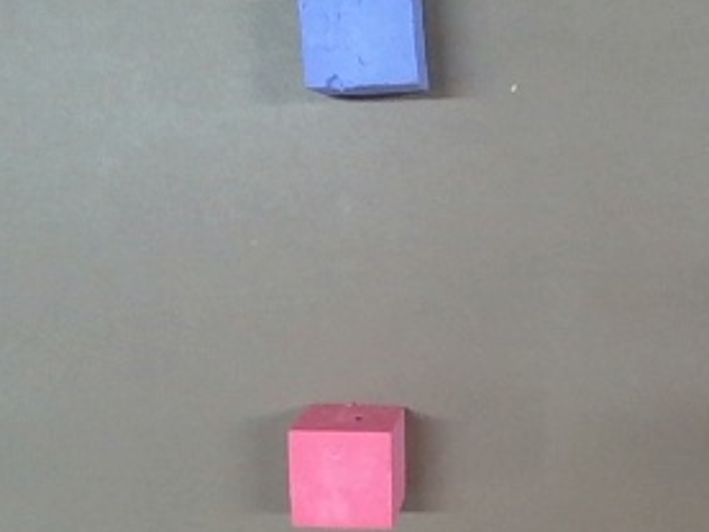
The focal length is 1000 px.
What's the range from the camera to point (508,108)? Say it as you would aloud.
sixty centimetres
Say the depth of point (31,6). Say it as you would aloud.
sixty-four centimetres
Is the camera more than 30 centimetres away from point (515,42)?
yes
